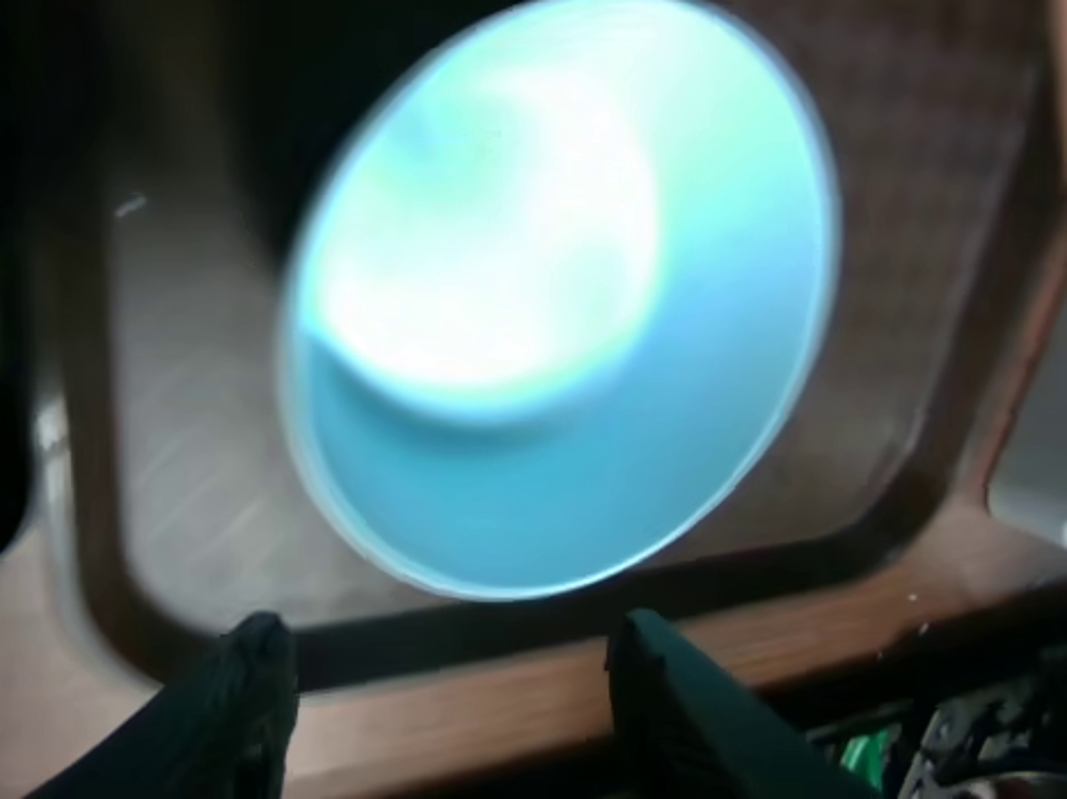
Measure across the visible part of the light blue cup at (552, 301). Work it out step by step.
Physical size ~ 11.7 cm
Opposite edges: (364, 552), (752, 36)
Size in pixels = sqrt((752 - 364)**2 + (552 - 36)**2) = 646 px
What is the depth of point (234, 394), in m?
0.170
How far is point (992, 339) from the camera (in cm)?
25.6
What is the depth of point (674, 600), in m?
0.244
